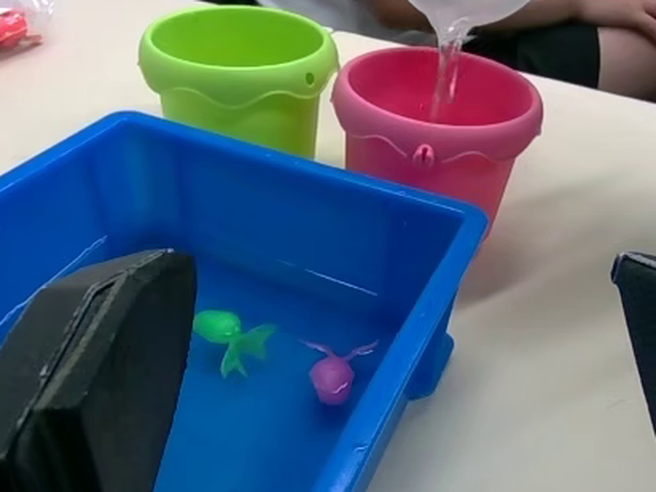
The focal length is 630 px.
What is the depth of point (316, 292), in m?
0.321
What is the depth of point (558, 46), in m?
0.806
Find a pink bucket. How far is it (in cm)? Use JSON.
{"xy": [462, 156], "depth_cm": 30.1}
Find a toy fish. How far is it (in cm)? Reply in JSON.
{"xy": [217, 327], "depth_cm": 29.3}
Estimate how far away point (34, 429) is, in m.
0.056
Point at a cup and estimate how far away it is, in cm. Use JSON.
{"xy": [242, 72], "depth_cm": 32.4}
